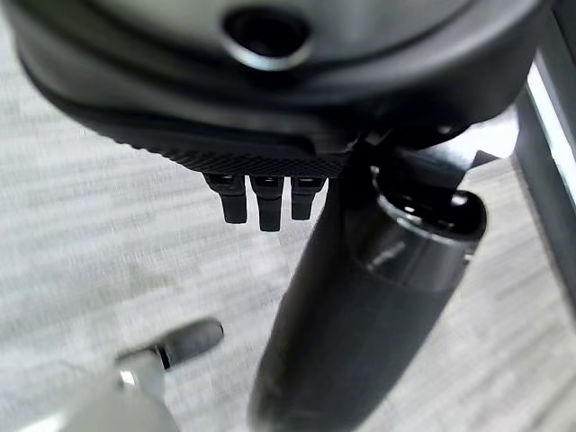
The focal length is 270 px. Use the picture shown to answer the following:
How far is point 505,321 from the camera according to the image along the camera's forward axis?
0.837m

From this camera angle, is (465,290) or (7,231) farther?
(465,290)

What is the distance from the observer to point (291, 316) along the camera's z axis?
94 millimetres

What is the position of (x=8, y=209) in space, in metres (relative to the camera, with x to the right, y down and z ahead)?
(-0.538, -0.032, 0.495)

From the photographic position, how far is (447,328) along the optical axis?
76.9 cm

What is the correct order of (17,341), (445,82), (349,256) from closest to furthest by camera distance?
(445,82) → (349,256) → (17,341)

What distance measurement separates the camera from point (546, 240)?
96.0 cm

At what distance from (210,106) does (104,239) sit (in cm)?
60.7

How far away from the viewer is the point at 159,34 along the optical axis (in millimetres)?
45

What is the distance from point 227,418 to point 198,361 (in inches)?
5.21

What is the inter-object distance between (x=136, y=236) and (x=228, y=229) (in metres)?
0.181

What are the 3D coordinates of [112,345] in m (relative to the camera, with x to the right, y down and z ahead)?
(-0.356, 0.224, 0.515)

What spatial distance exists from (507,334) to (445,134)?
103.4cm

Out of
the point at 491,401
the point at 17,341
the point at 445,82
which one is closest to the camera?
the point at 445,82

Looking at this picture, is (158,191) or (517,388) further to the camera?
(517,388)

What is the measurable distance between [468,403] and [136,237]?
937mm

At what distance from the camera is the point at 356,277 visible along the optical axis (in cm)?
7.1

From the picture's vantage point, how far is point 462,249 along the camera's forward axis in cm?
6.4

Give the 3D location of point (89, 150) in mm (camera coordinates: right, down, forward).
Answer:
(-432, -155, 558)

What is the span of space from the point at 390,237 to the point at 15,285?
0.682 metres

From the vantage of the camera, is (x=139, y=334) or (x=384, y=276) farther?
(x=139, y=334)

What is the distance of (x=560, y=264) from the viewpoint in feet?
3.065

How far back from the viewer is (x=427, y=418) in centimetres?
70.3
